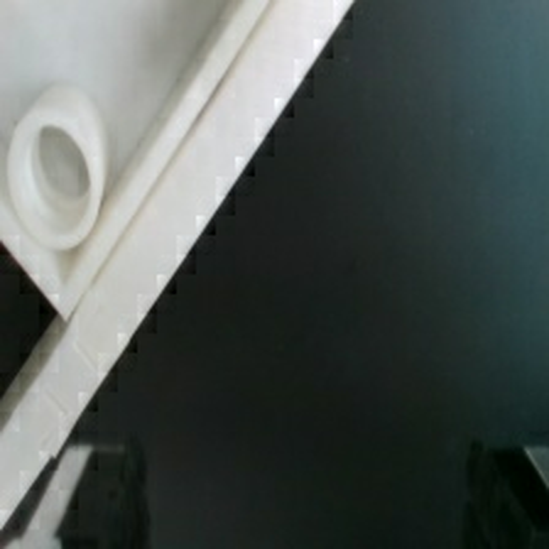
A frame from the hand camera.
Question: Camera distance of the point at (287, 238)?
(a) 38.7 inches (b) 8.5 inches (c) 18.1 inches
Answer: (b)

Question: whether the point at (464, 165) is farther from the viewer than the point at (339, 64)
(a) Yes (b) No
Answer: (a)

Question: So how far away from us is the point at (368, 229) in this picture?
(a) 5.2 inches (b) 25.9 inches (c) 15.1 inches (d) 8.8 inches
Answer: (d)

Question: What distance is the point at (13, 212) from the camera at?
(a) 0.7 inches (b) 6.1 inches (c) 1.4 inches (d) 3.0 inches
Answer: (b)

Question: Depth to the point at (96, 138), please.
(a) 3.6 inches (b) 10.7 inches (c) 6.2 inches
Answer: (c)

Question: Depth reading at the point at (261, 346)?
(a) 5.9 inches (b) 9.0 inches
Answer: (b)

